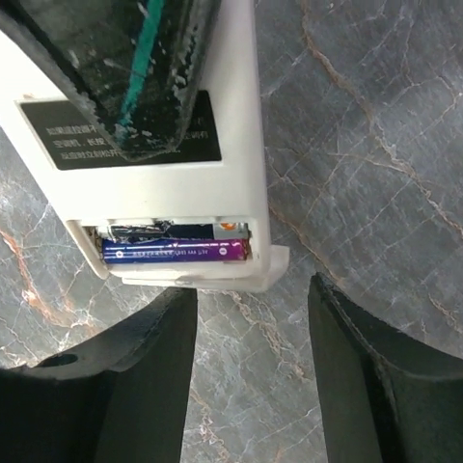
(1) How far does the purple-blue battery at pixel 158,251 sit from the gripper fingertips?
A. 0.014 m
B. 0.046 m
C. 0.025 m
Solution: B
